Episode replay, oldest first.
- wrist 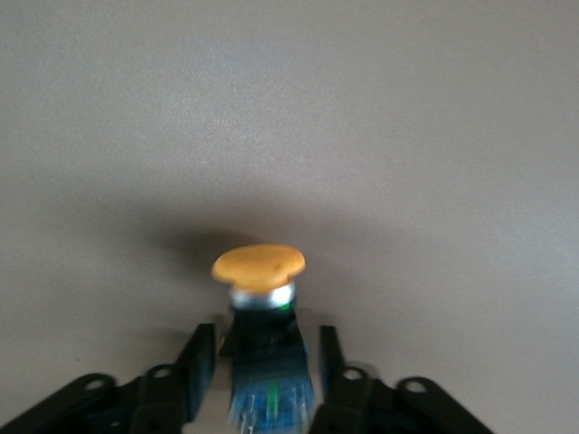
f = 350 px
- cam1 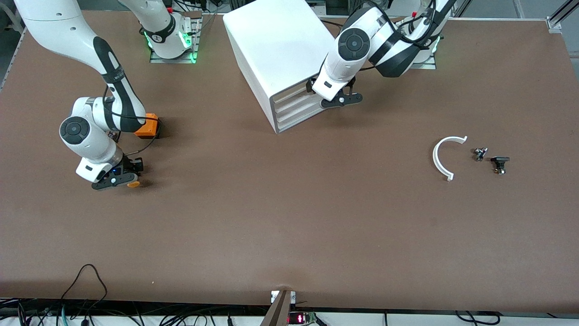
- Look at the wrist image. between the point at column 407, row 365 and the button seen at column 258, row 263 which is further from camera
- the point at column 407, row 365
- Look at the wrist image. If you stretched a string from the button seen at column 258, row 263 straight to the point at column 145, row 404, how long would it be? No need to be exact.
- about 6 cm
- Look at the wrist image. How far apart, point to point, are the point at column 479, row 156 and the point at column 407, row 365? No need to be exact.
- about 11 cm
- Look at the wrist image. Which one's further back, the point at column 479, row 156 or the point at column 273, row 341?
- the point at column 479, row 156
